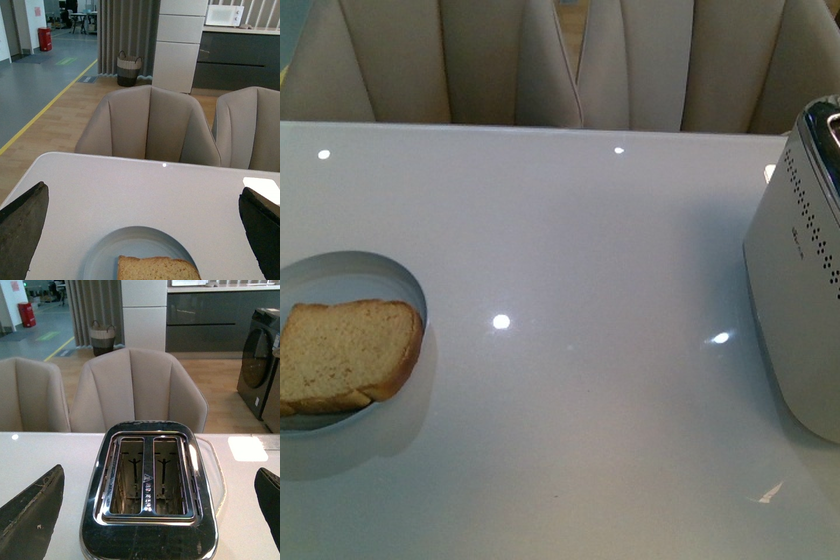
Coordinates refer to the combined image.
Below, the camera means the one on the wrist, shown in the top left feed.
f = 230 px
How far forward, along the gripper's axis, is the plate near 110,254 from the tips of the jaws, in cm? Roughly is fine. 20 cm.
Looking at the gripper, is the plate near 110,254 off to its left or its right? Left.
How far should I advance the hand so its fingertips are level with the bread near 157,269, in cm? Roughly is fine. 16 cm.
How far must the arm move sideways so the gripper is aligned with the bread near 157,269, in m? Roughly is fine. Right by 0.05 m.
